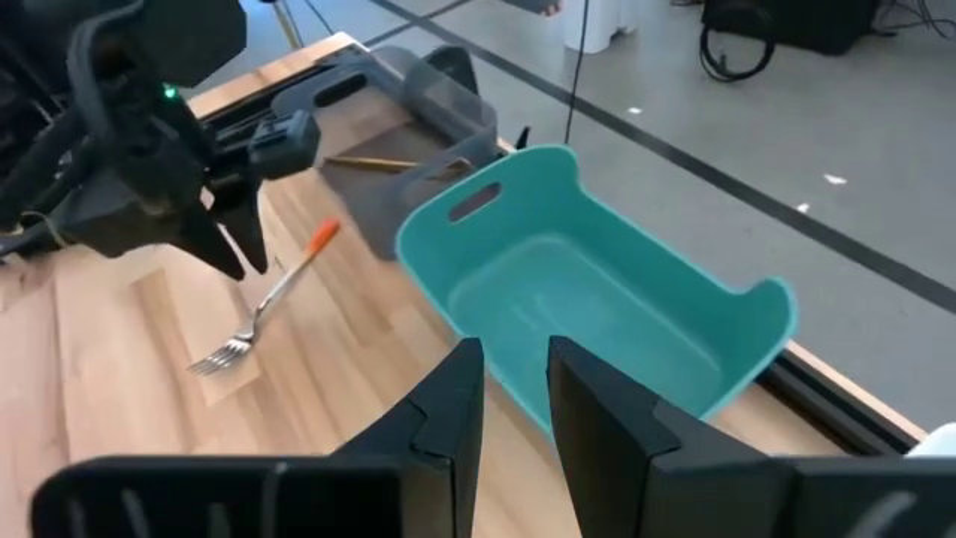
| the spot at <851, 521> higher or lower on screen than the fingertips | lower |
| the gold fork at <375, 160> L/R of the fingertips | left |
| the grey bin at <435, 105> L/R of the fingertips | left |
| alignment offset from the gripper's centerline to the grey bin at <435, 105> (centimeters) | left by 5.1, up by 4.1 |
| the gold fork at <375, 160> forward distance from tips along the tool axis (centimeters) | 39.5 |
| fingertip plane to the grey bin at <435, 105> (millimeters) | 420 |
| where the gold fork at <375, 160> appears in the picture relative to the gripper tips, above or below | above |
